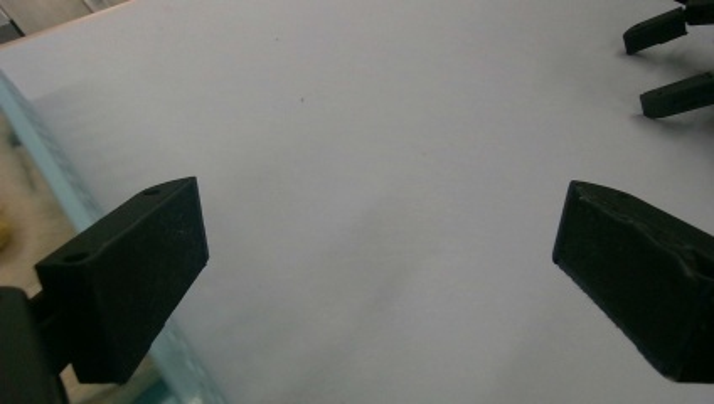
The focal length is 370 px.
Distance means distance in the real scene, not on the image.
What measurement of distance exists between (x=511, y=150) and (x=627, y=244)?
0.201 meters

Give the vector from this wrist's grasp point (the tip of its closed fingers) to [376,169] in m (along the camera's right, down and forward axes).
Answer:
(0.008, -0.017, 0.137)

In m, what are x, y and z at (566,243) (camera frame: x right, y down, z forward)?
(0.050, 0.010, 0.087)

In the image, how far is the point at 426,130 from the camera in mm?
266

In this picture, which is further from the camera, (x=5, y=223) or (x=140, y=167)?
(x=140, y=167)

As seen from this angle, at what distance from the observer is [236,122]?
10.26 inches

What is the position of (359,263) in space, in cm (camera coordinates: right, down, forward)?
(0.1, 3.5, 20.9)

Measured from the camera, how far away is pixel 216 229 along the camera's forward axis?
0.215 meters

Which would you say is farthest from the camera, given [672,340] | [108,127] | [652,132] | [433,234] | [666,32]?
[666,32]

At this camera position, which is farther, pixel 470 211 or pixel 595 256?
pixel 470 211

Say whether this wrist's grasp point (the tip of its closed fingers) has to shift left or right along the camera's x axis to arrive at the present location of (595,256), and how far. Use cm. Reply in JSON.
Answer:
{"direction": "right", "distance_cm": 4.7}

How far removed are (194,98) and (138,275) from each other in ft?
0.768

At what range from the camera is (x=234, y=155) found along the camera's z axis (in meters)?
0.245

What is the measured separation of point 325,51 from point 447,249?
0.198 m

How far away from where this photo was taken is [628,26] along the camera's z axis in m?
0.354

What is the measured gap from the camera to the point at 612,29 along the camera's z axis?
1.143 ft

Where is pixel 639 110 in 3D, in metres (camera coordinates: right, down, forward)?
(0.225, -0.073, 0.289)

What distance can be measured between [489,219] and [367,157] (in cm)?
8.9

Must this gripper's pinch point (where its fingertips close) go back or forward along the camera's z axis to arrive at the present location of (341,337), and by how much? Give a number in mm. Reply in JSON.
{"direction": "forward", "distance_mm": 80}

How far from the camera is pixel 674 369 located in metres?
0.062

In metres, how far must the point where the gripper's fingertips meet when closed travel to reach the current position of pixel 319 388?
0.118

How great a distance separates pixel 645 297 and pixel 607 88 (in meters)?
0.300

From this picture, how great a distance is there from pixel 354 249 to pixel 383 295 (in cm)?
3.1

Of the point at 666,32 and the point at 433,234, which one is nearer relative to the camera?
the point at 433,234

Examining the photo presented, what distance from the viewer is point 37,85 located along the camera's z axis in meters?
0.268

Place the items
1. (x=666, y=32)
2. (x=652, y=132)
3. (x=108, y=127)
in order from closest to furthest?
1. (x=108, y=127)
2. (x=652, y=132)
3. (x=666, y=32)

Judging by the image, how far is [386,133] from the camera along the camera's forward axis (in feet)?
0.860
